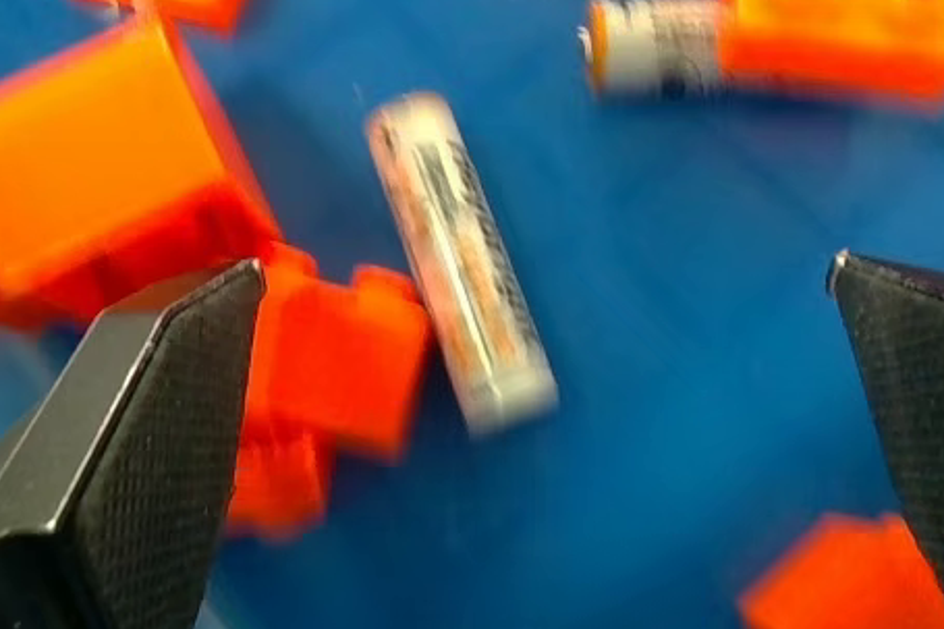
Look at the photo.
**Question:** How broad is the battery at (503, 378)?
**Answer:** 1.3 centimeters.

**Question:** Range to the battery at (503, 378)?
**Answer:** 11.3 centimeters.

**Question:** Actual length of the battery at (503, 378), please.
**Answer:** 5.1 centimeters.

